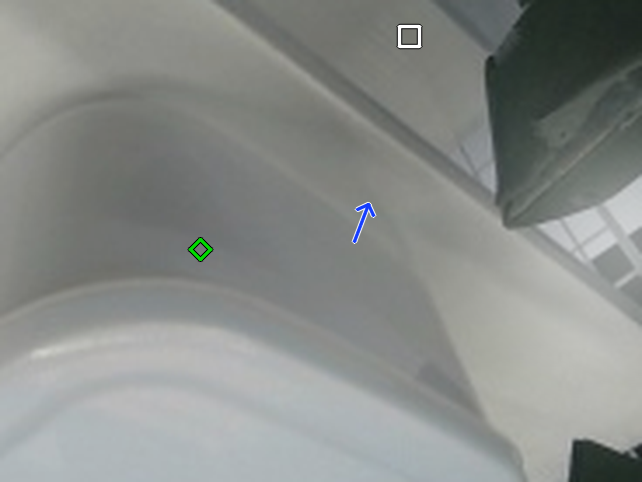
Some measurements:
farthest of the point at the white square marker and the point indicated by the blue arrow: The point at the white square marker.
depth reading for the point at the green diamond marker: 122 millimetres.
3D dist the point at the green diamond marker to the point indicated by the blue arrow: 68 millimetres.
